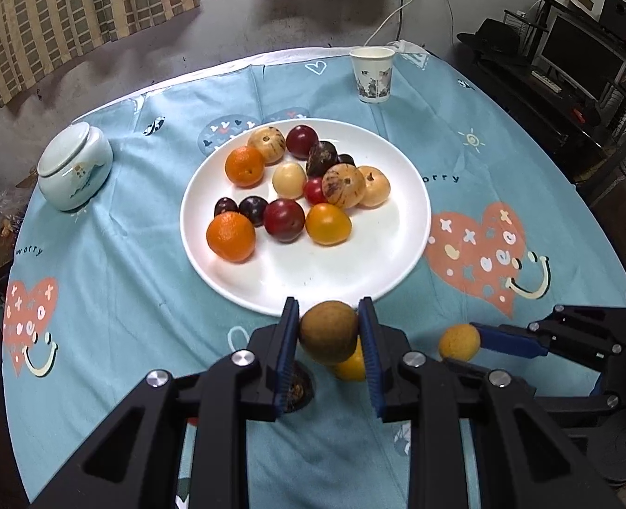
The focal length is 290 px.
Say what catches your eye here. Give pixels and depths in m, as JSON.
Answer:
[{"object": "brown fruit", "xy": [328, 331], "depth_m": 0.114}, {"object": "plate", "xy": [327, 281], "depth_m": 0.257}]

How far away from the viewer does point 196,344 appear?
0.758ft

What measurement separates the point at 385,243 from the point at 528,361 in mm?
199

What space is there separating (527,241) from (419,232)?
16.0cm

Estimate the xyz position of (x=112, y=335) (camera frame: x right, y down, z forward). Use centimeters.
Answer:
(-20.5, 8.6, 23.2)

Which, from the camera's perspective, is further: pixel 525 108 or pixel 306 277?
pixel 525 108

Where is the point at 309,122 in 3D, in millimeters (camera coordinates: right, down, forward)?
(-5, -167, 337)

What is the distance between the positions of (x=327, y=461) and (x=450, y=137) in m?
0.42

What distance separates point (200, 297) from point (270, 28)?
98.3cm

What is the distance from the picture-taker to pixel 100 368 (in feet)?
0.70

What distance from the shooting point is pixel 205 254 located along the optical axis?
0.834 feet

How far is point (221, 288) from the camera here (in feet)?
0.73

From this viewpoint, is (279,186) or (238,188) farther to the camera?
(238,188)

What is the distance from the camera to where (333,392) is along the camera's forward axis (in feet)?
0.71

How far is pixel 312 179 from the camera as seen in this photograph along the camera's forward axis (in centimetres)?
28.9

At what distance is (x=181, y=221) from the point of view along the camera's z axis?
0.846ft

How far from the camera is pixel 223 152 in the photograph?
1.028ft

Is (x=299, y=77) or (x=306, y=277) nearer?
(x=306, y=277)
